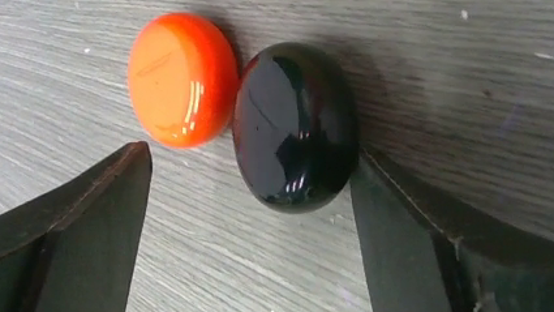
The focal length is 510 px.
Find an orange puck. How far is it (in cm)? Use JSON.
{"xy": [183, 81], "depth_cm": 17.2}
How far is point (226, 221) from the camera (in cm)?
19.2
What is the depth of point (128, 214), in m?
0.13
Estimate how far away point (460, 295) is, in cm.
7.1
